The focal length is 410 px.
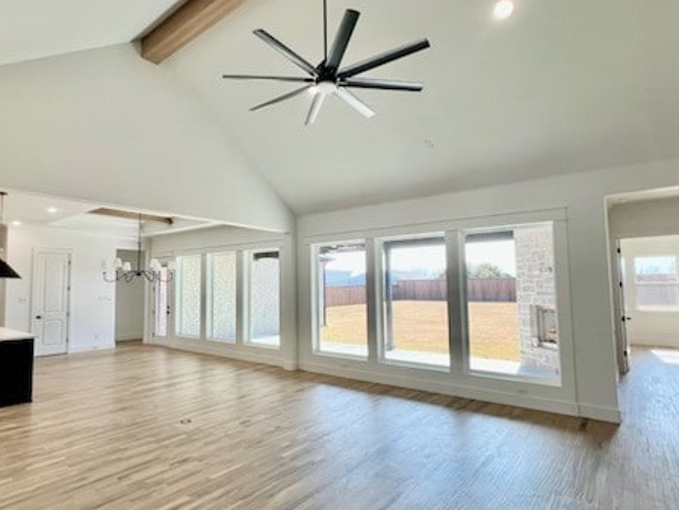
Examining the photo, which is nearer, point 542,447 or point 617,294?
point 542,447

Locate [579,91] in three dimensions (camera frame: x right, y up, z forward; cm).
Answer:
(230, 160, 439)

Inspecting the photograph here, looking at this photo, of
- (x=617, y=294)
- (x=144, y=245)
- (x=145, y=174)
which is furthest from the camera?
(x=144, y=245)

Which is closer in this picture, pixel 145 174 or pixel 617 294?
pixel 145 174

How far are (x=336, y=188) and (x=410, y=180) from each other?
1.21 m

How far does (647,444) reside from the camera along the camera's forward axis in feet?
14.3

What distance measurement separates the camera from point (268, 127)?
574 cm

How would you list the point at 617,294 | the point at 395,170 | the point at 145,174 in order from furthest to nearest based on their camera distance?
1. the point at 617,294
2. the point at 395,170
3. the point at 145,174

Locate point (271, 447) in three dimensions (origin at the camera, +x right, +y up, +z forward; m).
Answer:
(-0.68, -1.84, 3.85)

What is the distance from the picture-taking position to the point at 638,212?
7.20 meters

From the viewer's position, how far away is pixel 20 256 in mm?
7907

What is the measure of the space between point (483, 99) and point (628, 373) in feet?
18.7

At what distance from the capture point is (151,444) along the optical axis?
12.4 ft

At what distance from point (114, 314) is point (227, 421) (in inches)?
266

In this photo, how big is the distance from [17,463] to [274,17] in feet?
16.3

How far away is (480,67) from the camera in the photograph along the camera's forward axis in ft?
14.2

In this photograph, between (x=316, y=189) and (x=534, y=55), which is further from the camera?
(x=316, y=189)

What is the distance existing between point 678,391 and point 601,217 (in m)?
3.11

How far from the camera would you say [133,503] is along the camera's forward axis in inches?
108

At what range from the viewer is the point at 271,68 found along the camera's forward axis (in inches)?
189

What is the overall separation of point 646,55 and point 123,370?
825 centimetres

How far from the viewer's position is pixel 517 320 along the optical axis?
5928 mm

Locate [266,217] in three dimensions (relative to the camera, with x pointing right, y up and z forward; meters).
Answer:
(-1.31, 0.65, 6.99)
